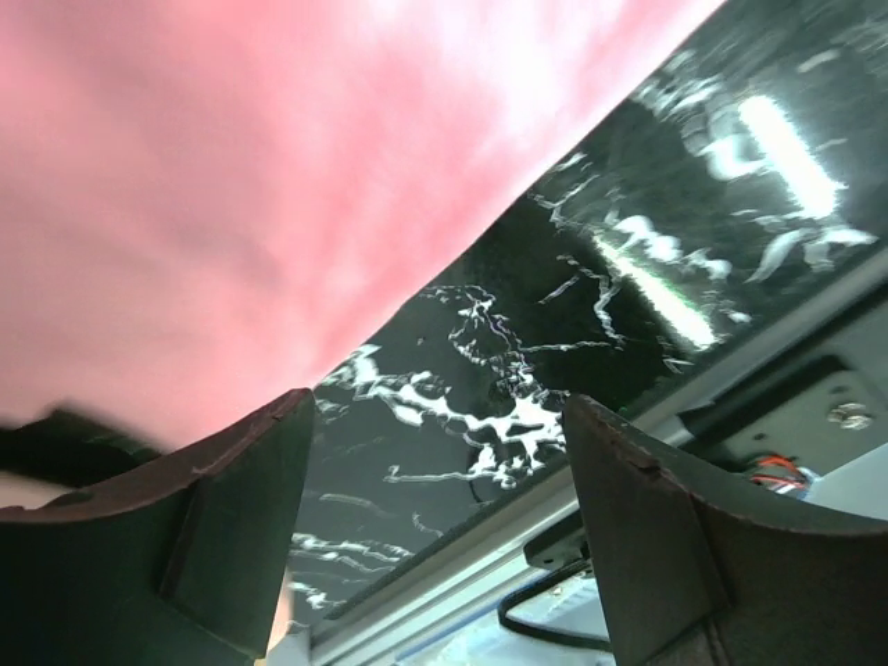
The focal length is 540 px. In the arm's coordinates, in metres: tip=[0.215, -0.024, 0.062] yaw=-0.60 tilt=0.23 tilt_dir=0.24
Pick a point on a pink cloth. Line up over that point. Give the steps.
Pink cloth: at (239, 176)
Going straight down, the gripper lands at: (419, 305)
Gap right in the image ≈ -0.048 m
Gap up in the image ≈ 0.051 m
Image right, in the arm's axes = (cos(yaw), sin(yaw)) = (cos(-0.60), sin(-0.60)) = (0.825, -0.565)
Image up, in the arm's axes = (-sin(yaw), cos(yaw)) = (0.565, 0.825)
Move = gap right * image right + gap up * image up = -0.048 * (0.825, -0.565) + 0.051 * (0.565, 0.825) = (-0.011, 0.069) m
New position = tip + move = (0.215, -0.024) + (-0.011, 0.069) = (0.204, 0.045) m
Distance to move = sqrt((-0.011)^2 + 0.069^2) = 0.070 m
Lined up before moving (within 0.02 m)? 0.070 >= 0.02, so no
